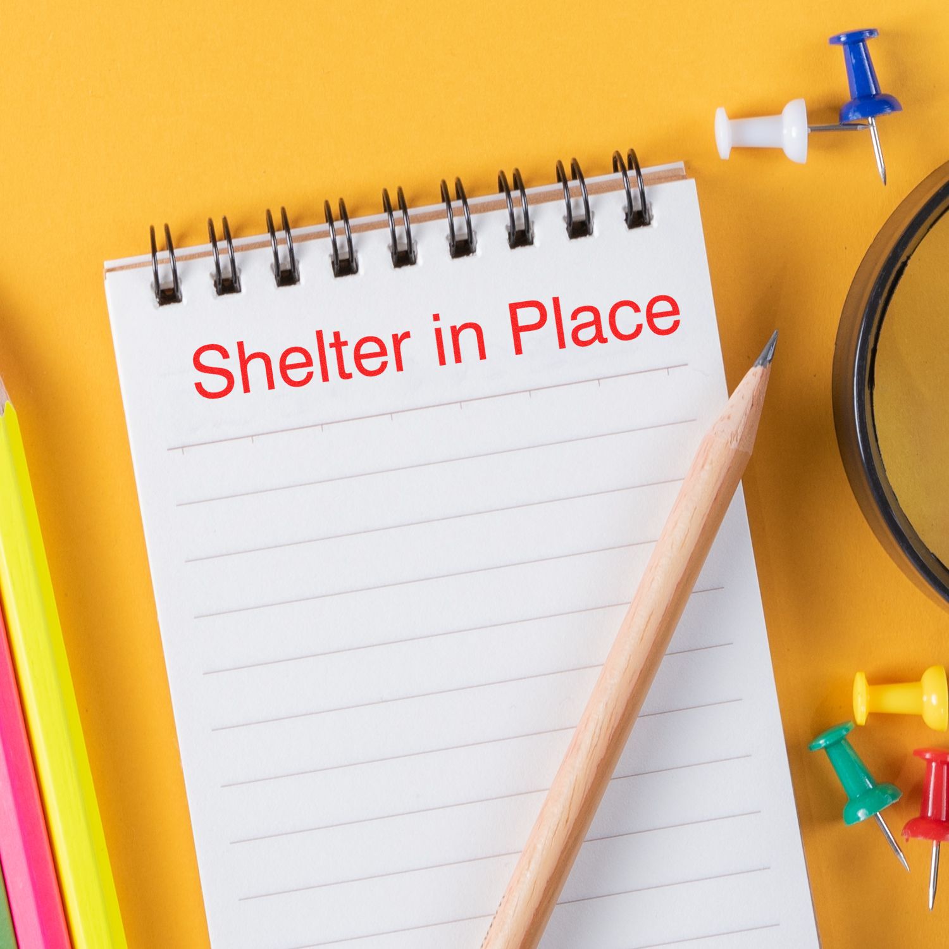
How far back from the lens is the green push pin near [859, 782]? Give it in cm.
19.8 centimetres

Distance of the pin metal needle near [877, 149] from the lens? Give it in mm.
200 millimetres

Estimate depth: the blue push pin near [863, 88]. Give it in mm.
197 millimetres

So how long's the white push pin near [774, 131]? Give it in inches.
0.8 inches

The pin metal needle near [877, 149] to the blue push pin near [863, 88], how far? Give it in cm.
0.9 centimetres

